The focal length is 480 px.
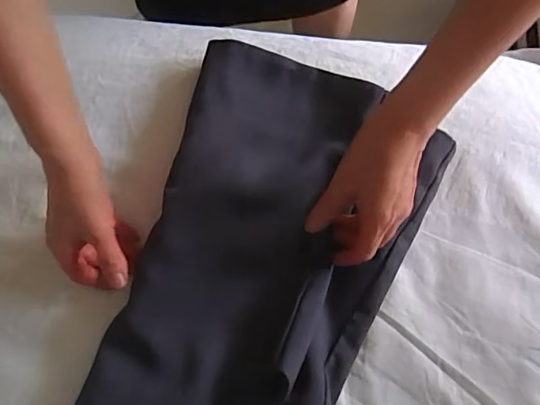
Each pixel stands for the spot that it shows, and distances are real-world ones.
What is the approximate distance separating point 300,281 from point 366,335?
0.079m

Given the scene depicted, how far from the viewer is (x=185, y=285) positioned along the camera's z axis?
0.422 m

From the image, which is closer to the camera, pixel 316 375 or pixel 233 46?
pixel 316 375

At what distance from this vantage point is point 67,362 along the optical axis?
42.0 centimetres

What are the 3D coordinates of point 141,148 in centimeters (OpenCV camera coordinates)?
(-13.3, -5.3, 50.1)

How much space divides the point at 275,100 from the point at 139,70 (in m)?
0.158

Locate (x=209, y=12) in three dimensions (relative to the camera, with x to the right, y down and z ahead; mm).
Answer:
(-84, -255, 687)

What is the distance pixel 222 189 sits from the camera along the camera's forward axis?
0.455 m

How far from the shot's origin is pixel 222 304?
42.0 cm

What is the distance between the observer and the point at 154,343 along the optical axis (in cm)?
40.1

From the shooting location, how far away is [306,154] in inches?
18.80

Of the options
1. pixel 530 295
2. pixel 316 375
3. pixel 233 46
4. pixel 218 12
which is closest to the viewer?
pixel 316 375

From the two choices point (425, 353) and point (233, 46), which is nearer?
point (425, 353)

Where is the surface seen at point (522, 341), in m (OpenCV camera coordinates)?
(0.225, 0.126, 0.432)

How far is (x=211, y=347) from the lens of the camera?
0.406 metres

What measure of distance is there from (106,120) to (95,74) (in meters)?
0.062

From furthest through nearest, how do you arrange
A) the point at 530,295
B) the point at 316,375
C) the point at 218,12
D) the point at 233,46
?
the point at 218,12 → the point at 233,46 → the point at 530,295 → the point at 316,375

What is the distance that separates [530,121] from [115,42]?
0.454 meters

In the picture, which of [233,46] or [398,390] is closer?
[398,390]

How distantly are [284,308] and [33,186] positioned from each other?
0.287 m

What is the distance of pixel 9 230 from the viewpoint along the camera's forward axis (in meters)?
0.478

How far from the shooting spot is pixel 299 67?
498 mm

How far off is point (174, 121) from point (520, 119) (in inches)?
14.10
